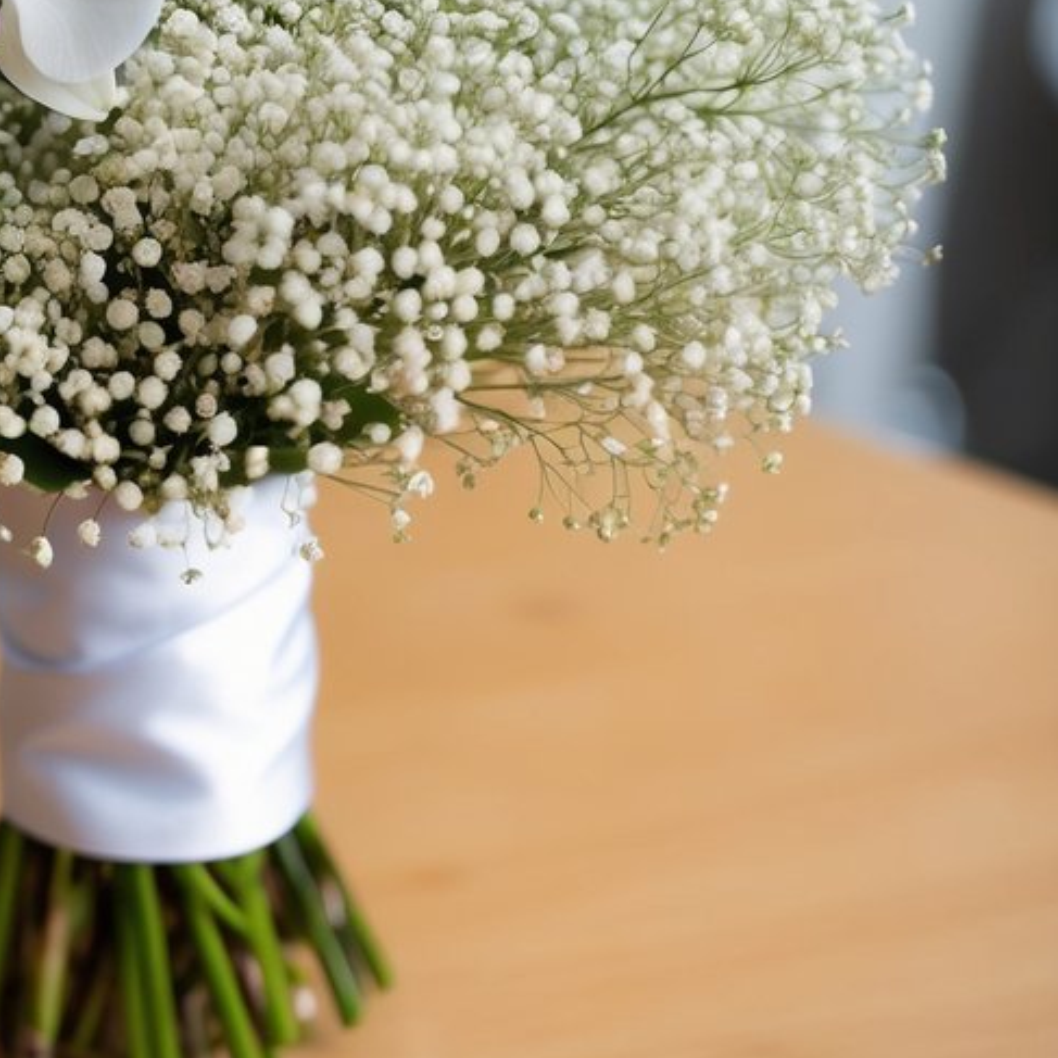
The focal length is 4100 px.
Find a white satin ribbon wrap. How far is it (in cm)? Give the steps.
Pixel: (159, 683)
Edge pixels: (98, 859), (272, 476)
Apparent size = √((272 − 98)² + (859 − 476)²) = 421 px
Physical size ≈ 8.6 cm
Distance from the camera = focal length × physical size ÷ apparent size = 4100 × 8.6 ÷ 421 = 83.8 cm
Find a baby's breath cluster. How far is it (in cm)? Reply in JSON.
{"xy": [211, 218], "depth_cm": 75.9}
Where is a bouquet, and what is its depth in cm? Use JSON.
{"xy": [153, 101], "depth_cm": 75.4}
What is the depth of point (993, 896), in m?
0.905
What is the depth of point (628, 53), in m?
0.779
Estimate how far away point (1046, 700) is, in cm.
97.9
